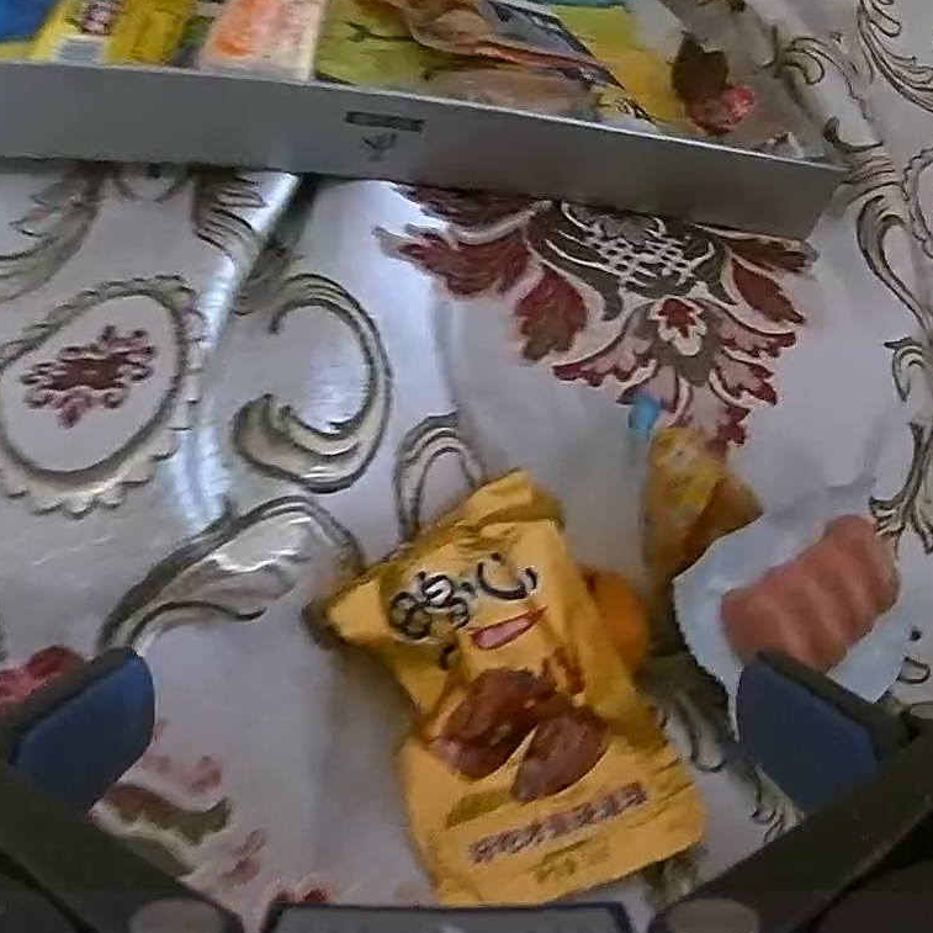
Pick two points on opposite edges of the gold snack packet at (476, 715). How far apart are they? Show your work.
Real span ≈ 5.5 cm
Edges: (400, 749), (616, 653)
Span in the image = √((616 - 400)² + (749 - 653)²) = 236 px
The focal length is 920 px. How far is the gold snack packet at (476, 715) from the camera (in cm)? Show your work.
Distance from the camera = focal length × real span / span in the image = 920 × 5.5 / 236 = 21.4 cm
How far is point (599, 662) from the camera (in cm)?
20.9
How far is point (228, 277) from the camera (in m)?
0.244
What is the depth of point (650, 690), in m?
0.227
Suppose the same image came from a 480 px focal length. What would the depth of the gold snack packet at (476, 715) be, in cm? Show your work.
Distance from the camera = focal length × real span / span in the image = 480 × 5.5 / 236 = 11.2 cm
